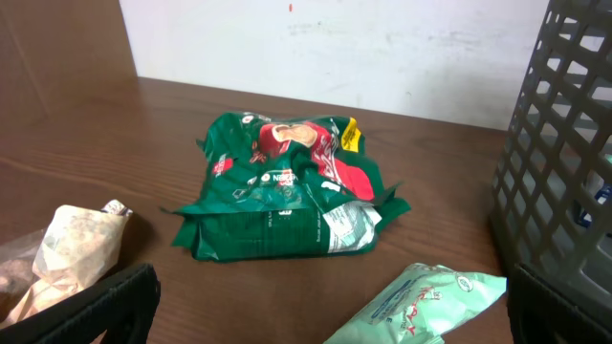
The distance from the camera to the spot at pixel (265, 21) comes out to 58.0 centimeters.
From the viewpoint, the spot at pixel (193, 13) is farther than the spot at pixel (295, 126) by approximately 25.8 centimeters.
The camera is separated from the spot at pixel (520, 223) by 28.3 centimeters.
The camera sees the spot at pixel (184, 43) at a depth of 64.5 centimeters.
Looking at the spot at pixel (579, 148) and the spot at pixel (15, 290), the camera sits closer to the spot at pixel (579, 148).
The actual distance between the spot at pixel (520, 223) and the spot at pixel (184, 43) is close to 66.3 centimeters.
